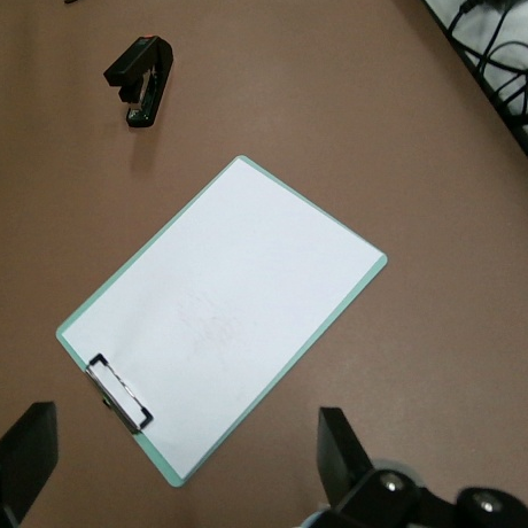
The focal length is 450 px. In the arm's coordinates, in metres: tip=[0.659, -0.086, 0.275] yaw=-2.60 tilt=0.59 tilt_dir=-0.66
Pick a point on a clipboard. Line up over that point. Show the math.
Clipboard: at (188, 335)
Going straight down, the gripper lands at: (278, 440)
Error right in the picture ~ -0.087 m
Error up in the picture ~ 0.105 m
Picture right, in the arm's axes = (cos(yaw), sin(yaw)) = (cos(-2.60), sin(-2.60)) = (-0.857, -0.516)
Picture up, in the arm's axes = (-sin(yaw), cos(yaw)) = (0.516, -0.857)
Move = error right * picture right + error up * picture up = -0.087 * (-0.857, -0.516) + 0.105 * (0.516, -0.857) = (0.129, -0.045) m
New position = tip + move = (0.659, -0.086) + (0.129, -0.045) = (0.788, -0.131) m
Length of the move = sqrt(0.129**2 + (-0.045)**2) = 0.137 m
Lined up to begin with (within 0.02 m)? 0.137 >= 0.02, so no
